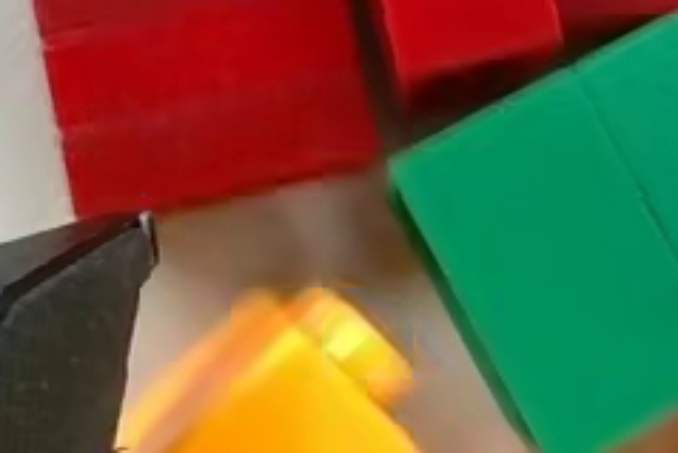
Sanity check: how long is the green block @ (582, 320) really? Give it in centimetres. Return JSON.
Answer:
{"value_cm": 3.1}
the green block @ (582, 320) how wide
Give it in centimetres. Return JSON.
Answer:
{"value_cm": 2.0}
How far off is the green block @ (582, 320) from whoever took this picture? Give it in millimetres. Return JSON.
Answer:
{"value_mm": 100}
